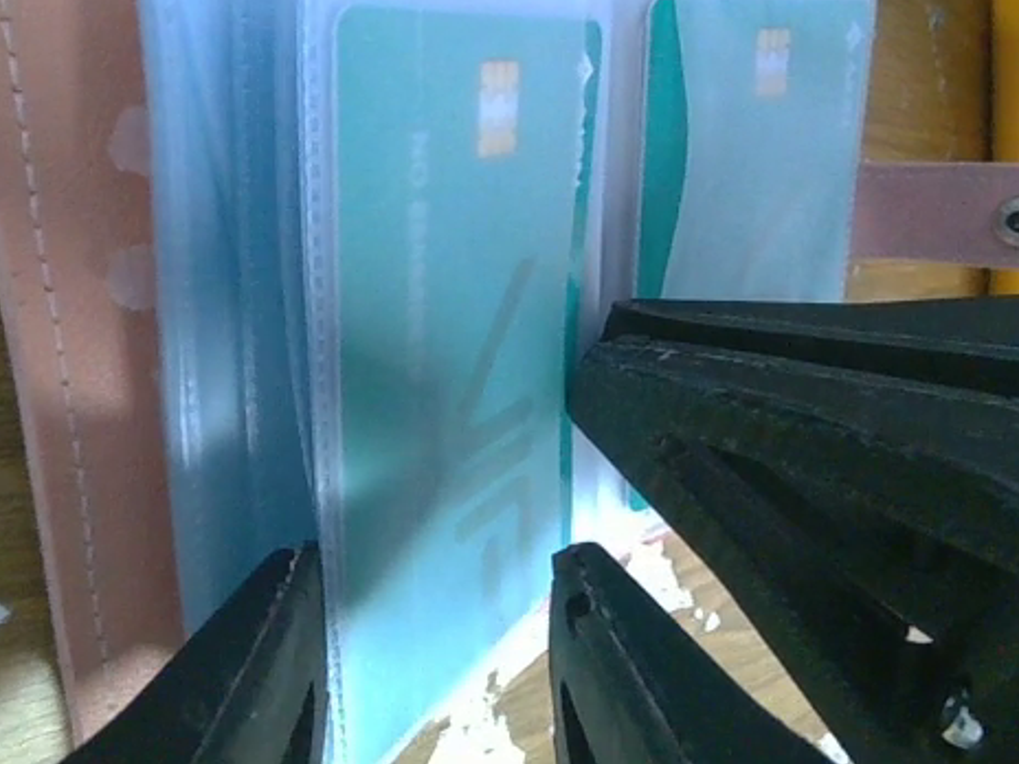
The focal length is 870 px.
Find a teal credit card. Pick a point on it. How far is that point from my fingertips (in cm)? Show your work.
Where the fingertips would meet: pixel (438, 599), depth ~ 9.5 cm
Teal credit card: pixel (466, 110), depth ~ 9.5 cm
Ahead = object depth - fingertip depth = 9.5 - 9.5 = 0.0 cm
Right of the fingertips ~ 0.3 cm
Down from the fingertips ~ -5.4 cm
Total distance = sqrt(ahead**2 + right**2 + down**2) = sqrt(0.0**2 + 0.3**2 + (-5.4)**2) = 5.4 cm
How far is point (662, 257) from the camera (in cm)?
13.5
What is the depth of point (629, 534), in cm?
15.2
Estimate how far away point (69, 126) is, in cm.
8.3
